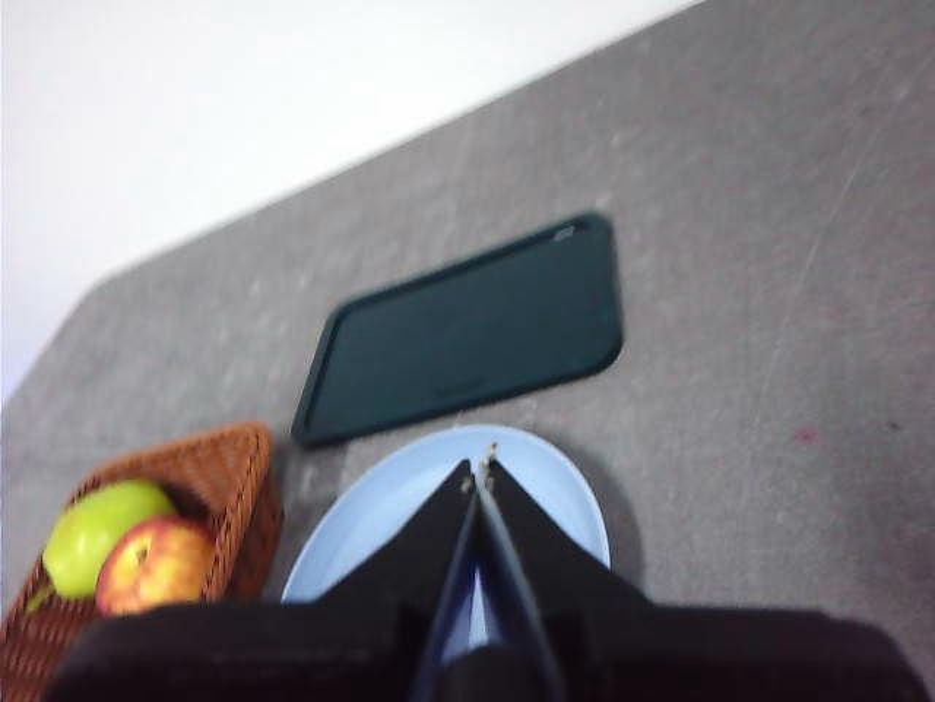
lateral correction for the green apple at x=92, y=525:
left
claw tip to the red-yellow apple at x=161, y=562 distance (metres):
0.335
measured depth of the green apple at x=92, y=525 (metres):
0.431
